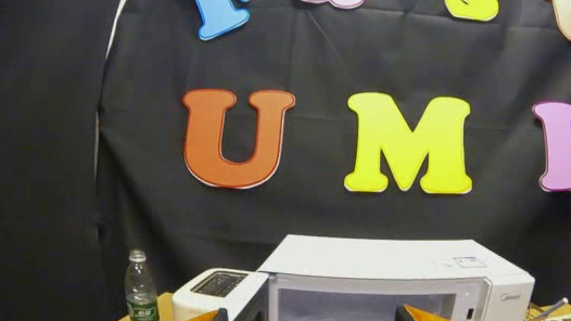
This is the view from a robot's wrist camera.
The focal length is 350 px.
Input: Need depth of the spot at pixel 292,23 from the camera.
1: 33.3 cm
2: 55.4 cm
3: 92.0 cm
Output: 3
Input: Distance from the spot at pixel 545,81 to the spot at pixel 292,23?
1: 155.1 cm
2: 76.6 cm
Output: 2
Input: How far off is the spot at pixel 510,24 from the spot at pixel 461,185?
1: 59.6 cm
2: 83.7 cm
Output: 1
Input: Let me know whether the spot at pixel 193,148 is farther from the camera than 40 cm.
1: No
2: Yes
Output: 2
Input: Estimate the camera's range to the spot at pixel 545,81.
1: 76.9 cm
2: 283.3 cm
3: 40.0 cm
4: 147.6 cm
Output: 1
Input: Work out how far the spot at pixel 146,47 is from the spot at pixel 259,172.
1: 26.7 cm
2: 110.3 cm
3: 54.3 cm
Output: 3
